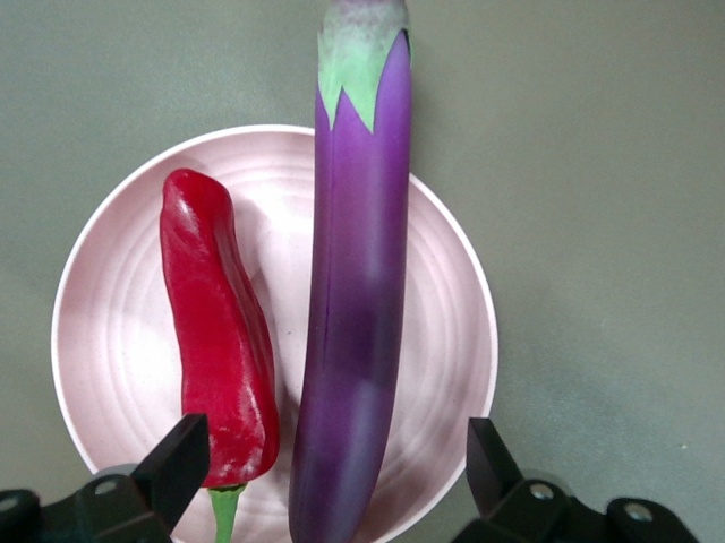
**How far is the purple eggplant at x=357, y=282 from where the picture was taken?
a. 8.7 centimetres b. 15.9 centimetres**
b

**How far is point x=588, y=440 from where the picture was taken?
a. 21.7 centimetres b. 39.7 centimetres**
a

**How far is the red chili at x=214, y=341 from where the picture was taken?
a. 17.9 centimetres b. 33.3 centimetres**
a

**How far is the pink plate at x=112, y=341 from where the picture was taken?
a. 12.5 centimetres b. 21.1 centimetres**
b

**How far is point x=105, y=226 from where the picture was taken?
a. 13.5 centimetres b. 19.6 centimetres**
b

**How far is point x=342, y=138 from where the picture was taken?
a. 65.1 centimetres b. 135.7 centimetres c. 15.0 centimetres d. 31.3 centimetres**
c

